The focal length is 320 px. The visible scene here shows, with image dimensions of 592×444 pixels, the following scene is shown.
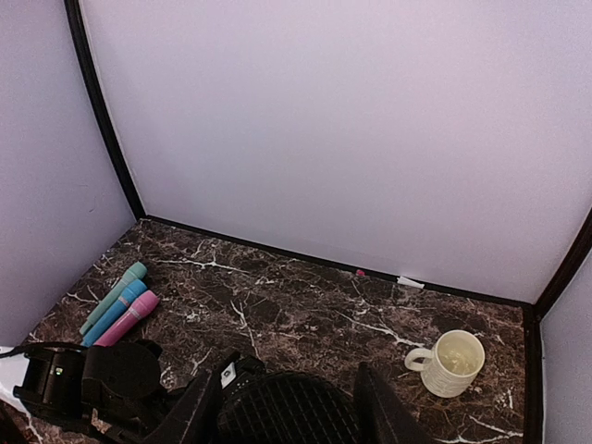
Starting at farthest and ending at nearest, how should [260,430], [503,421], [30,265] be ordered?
[30,265], [503,421], [260,430]

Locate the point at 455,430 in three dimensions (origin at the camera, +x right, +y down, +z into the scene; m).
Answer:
(0.283, 0.350, 0.402)

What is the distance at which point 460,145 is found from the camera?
0.472m

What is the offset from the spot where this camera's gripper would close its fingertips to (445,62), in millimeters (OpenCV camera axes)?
(240, -296, 307)

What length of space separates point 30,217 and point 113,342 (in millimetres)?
399

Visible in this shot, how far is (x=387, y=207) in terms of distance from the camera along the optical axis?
0.610 metres

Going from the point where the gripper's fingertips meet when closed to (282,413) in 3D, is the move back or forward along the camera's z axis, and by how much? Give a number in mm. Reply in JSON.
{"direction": "back", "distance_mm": 25}

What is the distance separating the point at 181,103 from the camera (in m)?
0.655

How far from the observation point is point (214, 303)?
0.675 metres

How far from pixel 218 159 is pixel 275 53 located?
0.963 feet

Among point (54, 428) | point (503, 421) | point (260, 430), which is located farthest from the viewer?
point (54, 428)

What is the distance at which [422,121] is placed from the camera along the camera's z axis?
1.565 feet

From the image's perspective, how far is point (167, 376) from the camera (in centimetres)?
53.7

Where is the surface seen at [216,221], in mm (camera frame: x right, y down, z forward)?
(-195, -3, 862)

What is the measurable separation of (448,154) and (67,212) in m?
0.937

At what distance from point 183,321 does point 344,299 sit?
35.1cm

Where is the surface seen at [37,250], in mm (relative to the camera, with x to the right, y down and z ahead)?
(-671, 74, 666)

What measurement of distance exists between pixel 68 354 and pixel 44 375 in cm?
3.8

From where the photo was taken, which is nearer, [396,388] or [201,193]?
[396,388]

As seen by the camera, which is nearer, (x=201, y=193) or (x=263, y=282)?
(x=263, y=282)

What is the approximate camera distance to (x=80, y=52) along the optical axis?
0.639 metres

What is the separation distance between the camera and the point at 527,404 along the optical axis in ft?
1.347

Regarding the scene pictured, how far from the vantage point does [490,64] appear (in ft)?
1.212

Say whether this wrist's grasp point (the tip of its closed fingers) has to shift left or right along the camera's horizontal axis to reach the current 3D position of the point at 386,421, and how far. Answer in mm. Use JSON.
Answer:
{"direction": "right", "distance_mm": 23}

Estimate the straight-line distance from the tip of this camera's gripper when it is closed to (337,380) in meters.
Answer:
0.488

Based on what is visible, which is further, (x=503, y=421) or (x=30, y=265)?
(x=30, y=265)

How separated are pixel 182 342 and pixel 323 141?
0.490 metres
